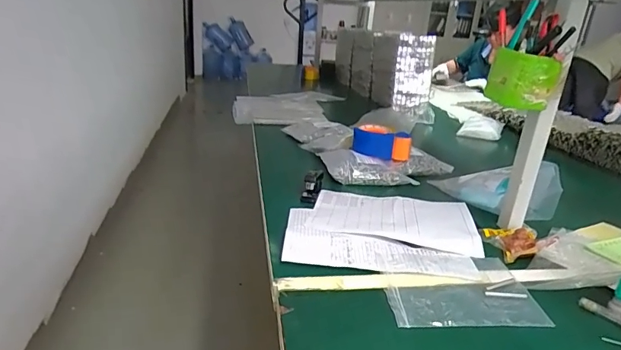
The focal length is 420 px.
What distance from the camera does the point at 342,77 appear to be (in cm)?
243.0

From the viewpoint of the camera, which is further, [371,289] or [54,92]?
[54,92]

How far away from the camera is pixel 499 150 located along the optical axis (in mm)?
1459

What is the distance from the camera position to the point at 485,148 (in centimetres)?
148.4

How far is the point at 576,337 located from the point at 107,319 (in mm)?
1960

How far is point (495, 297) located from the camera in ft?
1.925

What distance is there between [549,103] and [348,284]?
1.411ft

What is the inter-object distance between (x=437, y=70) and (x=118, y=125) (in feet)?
6.400

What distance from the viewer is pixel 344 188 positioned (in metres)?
0.962

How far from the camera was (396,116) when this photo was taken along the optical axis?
1.723m

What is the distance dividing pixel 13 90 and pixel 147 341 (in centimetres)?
127.1

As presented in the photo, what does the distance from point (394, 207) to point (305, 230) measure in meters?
0.225

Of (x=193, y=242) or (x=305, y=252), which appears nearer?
(x=305, y=252)

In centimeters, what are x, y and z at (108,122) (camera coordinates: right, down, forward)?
(-82.9, -21.7, 173.9)

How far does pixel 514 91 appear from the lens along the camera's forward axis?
0.652 meters

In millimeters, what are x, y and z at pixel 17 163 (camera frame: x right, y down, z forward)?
(-1020, -41, 1475)

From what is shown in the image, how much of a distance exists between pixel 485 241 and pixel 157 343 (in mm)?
1761

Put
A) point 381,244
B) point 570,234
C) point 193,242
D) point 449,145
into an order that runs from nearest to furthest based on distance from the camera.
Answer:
point 381,244, point 570,234, point 449,145, point 193,242

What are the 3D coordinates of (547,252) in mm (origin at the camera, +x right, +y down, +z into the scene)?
(400, 132, 716)

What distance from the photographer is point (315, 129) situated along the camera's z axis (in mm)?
1233

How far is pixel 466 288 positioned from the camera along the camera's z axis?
1.963ft

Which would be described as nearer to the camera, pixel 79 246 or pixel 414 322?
pixel 414 322

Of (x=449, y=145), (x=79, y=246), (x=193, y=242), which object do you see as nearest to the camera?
(x=449, y=145)
